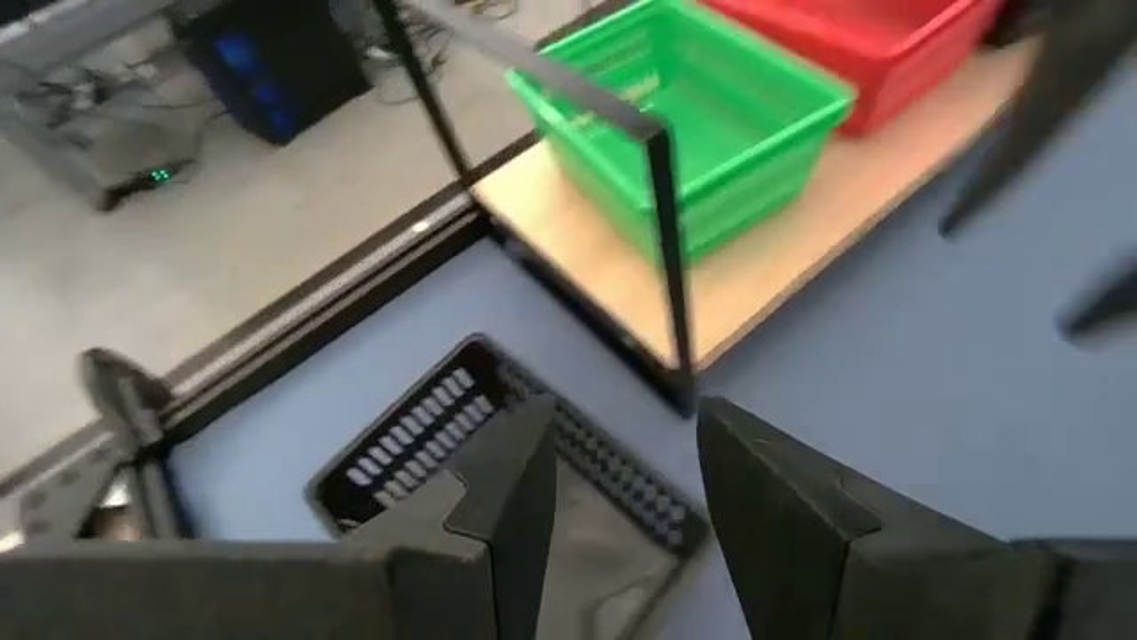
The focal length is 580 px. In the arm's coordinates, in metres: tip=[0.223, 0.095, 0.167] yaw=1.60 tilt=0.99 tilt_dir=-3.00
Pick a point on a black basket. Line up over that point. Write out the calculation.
Black basket: at (480, 383)
Where the gripper would land: (663, 605)
Error right in the picture ≈ -0.084 m
Error up in the picture ≈ 0.104 m
Picture right, in the arm's axes = (cos(yaw), sin(yaw)) = (cos(1.60), sin(1.60)) = (-0.029, 1.000)
Picture up, in the arm's axes = (-sin(yaw), cos(yaw)) = (-1.000, -0.029)
Move = error right × picture right + error up × picture up = -0.084 × (-0.029, 1.000) + 0.104 × (-1.000, -0.029) = (-0.102, -0.087) m
Goal = tip + move = (0.223, 0.095) + (-0.102, -0.087) = (0.121, 0.008) m
Length of the move = √((-0.102)² + (-0.087)²) = 0.134 m
Lined up already (within 0.02 m)? 0.134 ≥ 0.02, so no
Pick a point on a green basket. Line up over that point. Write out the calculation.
Green basket: at (752, 107)
Where the gripper would land: (663, 605)
Error right in the picture ≈ 0.072 m
Error up in the picture ≈ 0.231 m
Picture right, in the arm's axes = (cos(yaw), sin(yaw)) = (cos(1.60), sin(1.60)) = (-0.029, 1.000)
Picture up, in the arm's axes = (-sin(yaw), cos(yaw)) = (-1.000, -0.029)
Move = error right × picture right + error up × picture up = 0.072 × (-0.029, 1.000) + 0.231 × (-1.000, -0.029) = (-0.233, 0.065) m
Goal = tip + move = (0.223, 0.095) + (-0.233, 0.065) = (-0.010, 0.160) m
Length of the move = √((-0.233)² + 0.065²) = 0.242 m
Lined up already (within 0.02 m)? 0.242 ≥ 0.02, so no
